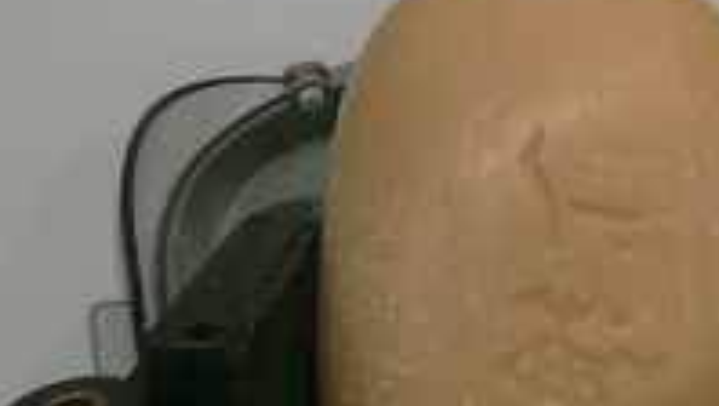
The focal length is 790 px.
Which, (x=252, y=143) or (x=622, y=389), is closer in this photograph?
(x=622, y=389)

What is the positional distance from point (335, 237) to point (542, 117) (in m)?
0.025

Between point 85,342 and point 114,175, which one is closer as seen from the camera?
point 85,342

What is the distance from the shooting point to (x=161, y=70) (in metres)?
0.236

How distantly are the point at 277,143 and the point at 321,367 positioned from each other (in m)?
0.099

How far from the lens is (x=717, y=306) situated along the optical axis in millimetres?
71

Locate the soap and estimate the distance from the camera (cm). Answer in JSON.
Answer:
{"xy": [568, 299], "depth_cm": 7.2}

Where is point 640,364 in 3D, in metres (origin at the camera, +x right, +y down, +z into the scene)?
(0.026, 0.015, 0.070)

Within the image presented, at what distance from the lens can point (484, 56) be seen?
0.082 meters

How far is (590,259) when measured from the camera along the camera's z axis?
73mm

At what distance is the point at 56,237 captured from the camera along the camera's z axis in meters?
0.209

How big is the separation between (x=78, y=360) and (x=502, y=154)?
0.473 feet

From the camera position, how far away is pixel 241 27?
0.799ft

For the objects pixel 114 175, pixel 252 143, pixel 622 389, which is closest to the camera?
pixel 622 389

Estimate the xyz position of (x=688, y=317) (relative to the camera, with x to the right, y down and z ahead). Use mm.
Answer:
(31, 11, 71)

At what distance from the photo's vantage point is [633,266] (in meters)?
0.072

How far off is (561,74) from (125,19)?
196 millimetres

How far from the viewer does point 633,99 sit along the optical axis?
0.254 feet
